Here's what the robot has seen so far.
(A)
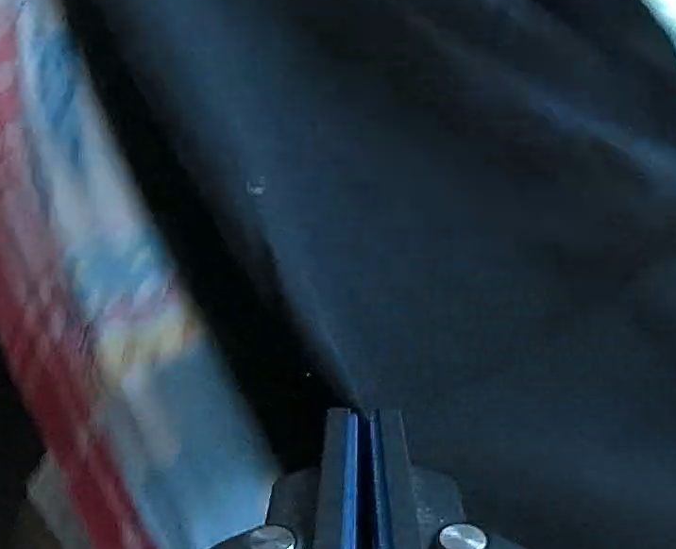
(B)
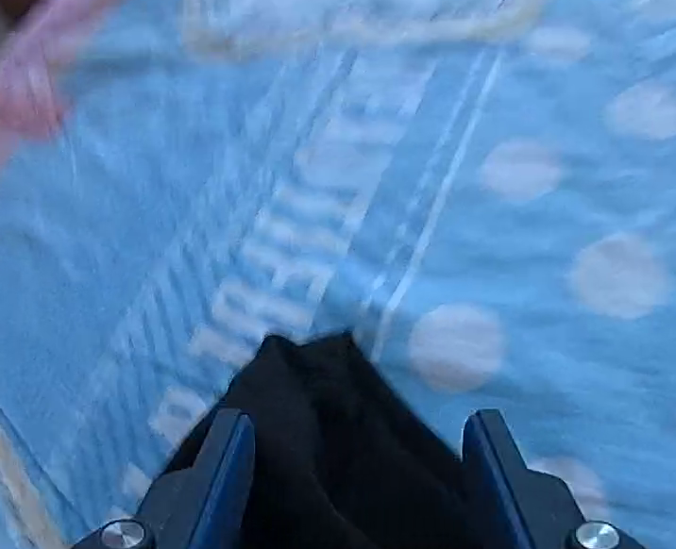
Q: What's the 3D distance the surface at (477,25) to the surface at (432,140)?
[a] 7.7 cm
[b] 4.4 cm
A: a
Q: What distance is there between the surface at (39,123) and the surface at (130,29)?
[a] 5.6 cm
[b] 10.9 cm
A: b
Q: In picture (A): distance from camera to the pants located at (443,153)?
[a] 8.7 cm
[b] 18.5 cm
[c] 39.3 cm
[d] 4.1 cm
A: b
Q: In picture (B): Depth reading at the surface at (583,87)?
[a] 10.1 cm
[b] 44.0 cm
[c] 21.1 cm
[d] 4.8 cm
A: c
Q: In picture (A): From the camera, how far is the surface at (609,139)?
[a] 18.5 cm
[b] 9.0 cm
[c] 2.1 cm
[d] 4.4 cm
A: a
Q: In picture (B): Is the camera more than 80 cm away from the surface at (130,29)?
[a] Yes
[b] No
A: b
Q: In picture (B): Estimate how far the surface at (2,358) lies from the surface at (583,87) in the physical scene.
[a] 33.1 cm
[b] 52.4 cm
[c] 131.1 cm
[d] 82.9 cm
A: a
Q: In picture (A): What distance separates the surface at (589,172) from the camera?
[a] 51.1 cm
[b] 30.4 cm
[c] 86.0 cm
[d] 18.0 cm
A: d
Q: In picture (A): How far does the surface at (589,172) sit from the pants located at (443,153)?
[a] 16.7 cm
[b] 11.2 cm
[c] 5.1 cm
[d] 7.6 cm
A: c
